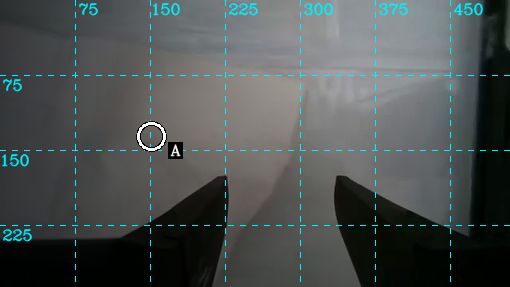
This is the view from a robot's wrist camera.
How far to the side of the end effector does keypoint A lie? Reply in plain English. Seen from the wrist camera, keypoint A is offset from the fingertips by 7.2 cm left.
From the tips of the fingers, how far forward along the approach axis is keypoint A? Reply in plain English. The gripper's remaining advance to be level with keypoint A is 4.8 cm.
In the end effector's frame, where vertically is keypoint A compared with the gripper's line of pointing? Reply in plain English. The end-effector-frame vertical offset from the gripper line to keypoint A comes out to 0.7 cm up.
